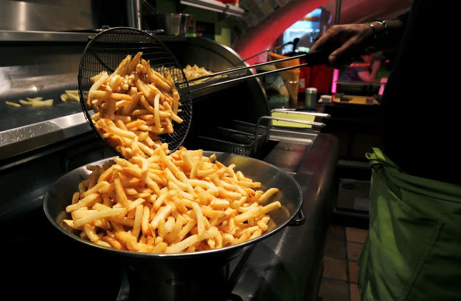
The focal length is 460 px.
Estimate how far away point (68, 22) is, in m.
1.51
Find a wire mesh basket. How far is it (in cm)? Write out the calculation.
Location: (117, 51)
Endpoints: (90, 41), (191, 112)
Size in pixels = √((191 - 90)² + (112 - 41)²) = 123 px
Actual size ≈ 26.4 cm
Distance = focal length · actual size / size in pixels = 460 · 26.4 / 123 = 98.7 cm
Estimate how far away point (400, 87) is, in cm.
94.4
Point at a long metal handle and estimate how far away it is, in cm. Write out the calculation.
Location: (308, 58)
Endpoints: (189, 80), (329, 53)
Size in pixels = √((329 - 189)² + (80 - 53)²) = 143 px
Actual size ≈ 32.6 cm
Distance = focal length · actual size / size in pixels = 460 · 32.6 / 143 = 104.9 cm
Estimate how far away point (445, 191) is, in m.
0.89
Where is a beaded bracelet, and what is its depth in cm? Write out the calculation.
Location: (377, 35)
Endpoints: (372, 52), (382, 20)
Size in pixels = √((382 - 372)² + (52 - 20)²) = 34 px
Actual size ≈ 8.2 cm
Distance = focal length · actual size / size in pixels = 460 · 8.2 / 34 = 110.9 cm
